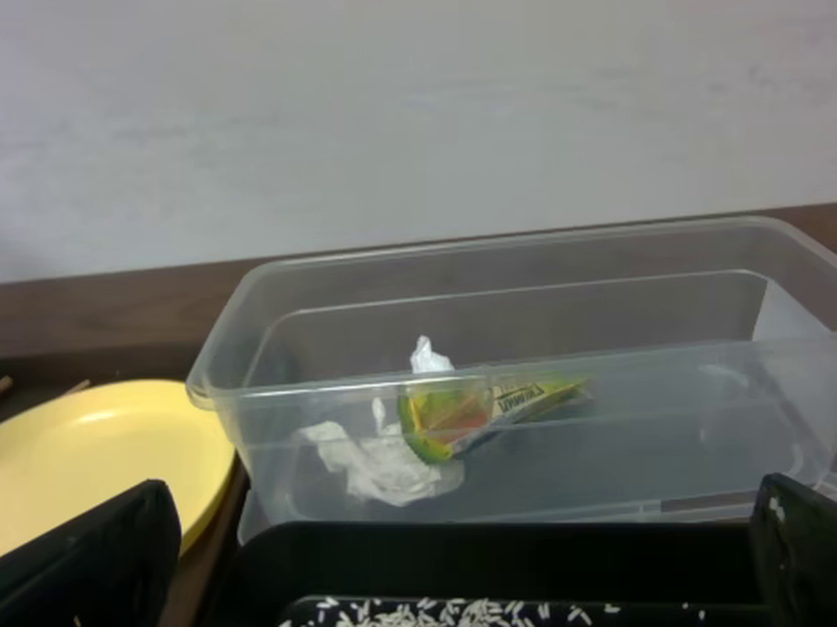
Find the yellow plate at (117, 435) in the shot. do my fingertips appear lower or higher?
Lower.
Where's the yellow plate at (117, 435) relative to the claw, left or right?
left
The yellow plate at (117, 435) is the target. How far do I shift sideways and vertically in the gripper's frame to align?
Left: 0.223 metres, down: 0.159 metres.
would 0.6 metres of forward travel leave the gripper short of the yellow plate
No.
